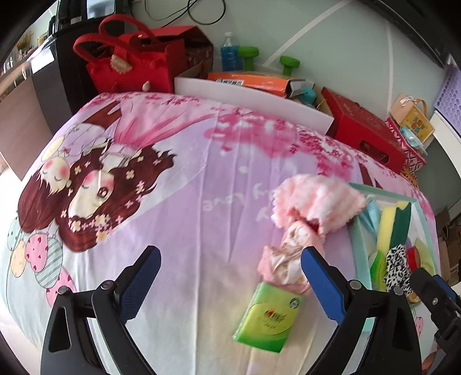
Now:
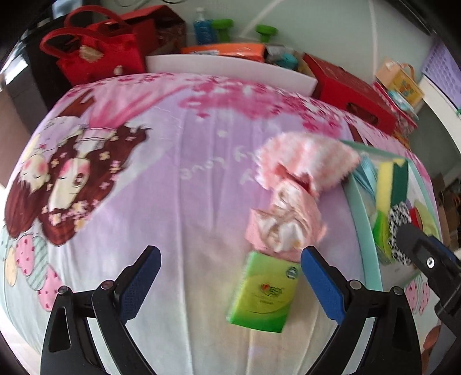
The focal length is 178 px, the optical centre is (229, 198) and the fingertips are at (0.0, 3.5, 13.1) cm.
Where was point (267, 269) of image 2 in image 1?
[273, 298]
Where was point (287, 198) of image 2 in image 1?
[297, 238]
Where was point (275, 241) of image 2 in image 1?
[283, 275]
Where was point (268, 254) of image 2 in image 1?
[276, 285]
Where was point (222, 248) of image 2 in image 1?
[235, 277]
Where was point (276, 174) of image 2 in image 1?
[289, 215]
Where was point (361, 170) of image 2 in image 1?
[366, 213]
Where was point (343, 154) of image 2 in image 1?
[351, 199]
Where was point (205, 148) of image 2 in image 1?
[226, 182]
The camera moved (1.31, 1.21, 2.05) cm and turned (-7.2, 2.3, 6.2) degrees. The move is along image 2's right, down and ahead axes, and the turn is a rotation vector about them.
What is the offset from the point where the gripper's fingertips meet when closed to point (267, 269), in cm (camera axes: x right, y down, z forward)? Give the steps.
In image 1: (273, 298)
Lens distortion: too large to triangulate
Estimated depth ≈ 12.8 cm
Right of the camera ≈ 2.9 cm
Down from the camera ≈ 5.5 cm
From the fingertips = (right, down, depth) - fingertips = (2.9, 5.5, 12.8) - (0.0, 3.5, 13.1) = (2.9, 2.0, -0.3) cm
If I closed now, would that point be between the fingertips? no
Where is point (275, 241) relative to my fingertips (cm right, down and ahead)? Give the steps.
In image 1: (283, 275)
Lens distortion: too large to triangulate
Estimated depth ≈ 14.3 cm
Right of the camera ≈ 3.8 cm
Down from the camera ≈ 3.6 cm
From the fingertips = (right, down, depth) - fingertips = (3.8, 3.6, 14.3) - (0.0, 3.5, 13.1) = (3.8, 0.1, 1.2) cm
If I closed now, would that point be between the fingertips? maybe
